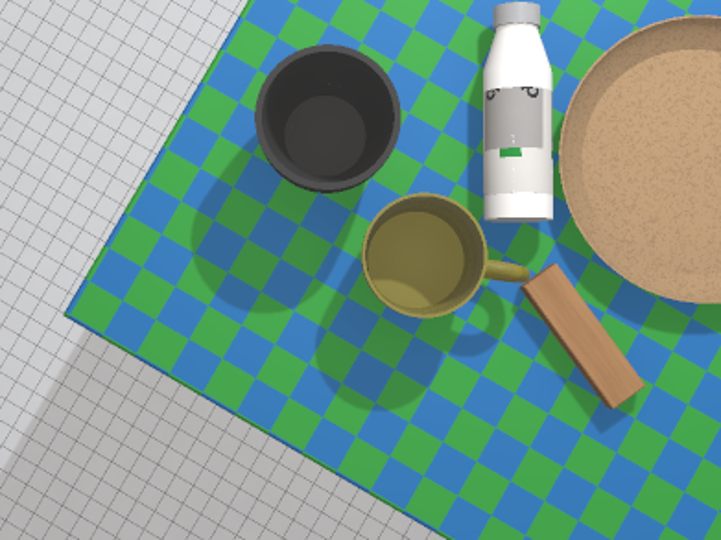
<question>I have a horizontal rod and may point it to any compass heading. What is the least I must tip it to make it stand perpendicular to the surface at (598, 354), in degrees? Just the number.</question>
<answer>90</answer>
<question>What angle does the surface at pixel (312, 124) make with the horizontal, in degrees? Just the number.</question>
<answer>0</answer>
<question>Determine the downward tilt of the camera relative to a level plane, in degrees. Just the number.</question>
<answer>86</answer>
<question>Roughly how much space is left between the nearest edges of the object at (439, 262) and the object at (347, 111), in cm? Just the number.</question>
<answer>1.9</answer>
